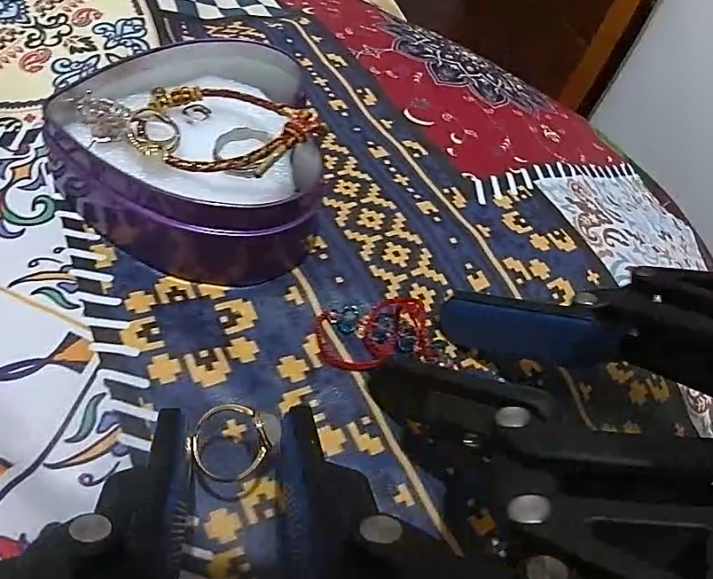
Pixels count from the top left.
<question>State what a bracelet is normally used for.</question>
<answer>It is worn around the wrist as decoration.</answer>
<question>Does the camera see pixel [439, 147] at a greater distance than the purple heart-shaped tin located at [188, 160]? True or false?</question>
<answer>true</answer>
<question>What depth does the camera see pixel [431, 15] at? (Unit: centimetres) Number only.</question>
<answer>182.3</answer>
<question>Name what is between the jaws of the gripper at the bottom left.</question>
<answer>A gold-coloured ring.</answer>
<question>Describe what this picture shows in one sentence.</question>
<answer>Black robotic grippers are over a colourful patterned cloth with a gold-coloured ring, a red beaded piece of jewellery and an open purple tin holding more jewellery.</answer>
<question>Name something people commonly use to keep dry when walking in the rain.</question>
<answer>An umbrella.</answer>
